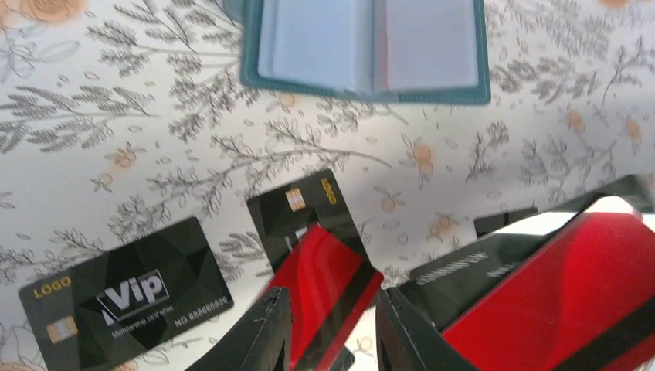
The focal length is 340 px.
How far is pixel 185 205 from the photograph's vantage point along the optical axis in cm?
18.0

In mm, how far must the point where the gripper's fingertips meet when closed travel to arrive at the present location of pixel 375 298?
107

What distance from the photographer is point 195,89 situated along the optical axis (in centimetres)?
19.2

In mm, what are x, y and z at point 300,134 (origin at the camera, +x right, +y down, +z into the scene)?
(-17, -30, 202)

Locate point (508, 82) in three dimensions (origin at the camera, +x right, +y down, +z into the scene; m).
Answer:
(0.134, -0.076, 0.247)

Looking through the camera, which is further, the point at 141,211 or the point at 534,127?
the point at 534,127

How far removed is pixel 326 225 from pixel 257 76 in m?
0.096

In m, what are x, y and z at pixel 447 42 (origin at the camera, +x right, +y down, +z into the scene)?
(0.072, -0.086, 0.203)

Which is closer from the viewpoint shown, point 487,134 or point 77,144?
point 77,144

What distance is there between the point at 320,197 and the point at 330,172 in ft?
0.053

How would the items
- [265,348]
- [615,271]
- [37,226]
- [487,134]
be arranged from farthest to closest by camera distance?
[487,134] > [37,226] > [615,271] > [265,348]

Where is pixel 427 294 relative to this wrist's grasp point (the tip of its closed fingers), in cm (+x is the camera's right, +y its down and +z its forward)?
(3.7, 0.8, 3.5)

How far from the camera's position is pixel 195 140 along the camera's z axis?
18.8cm

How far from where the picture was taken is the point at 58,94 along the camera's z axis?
0.574 feet

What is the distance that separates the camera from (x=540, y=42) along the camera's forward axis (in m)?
0.262

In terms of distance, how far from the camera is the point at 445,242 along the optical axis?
212 millimetres

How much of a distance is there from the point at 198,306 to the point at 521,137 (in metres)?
0.240

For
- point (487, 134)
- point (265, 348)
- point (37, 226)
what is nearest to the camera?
point (265, 348)

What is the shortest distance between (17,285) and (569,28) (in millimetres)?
405

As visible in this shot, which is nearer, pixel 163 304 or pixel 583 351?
pixel 583 351

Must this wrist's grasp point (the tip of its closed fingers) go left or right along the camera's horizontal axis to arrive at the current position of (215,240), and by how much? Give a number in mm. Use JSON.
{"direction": "left", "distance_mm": 63}

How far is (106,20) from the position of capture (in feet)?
0.614

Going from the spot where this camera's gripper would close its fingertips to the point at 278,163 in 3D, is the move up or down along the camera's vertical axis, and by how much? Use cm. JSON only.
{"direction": "up", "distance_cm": 4.7}

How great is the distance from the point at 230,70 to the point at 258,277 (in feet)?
0.398

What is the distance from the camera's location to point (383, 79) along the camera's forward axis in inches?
8.05

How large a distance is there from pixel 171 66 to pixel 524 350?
0.719 ft

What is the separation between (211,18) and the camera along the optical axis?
7.96 inches
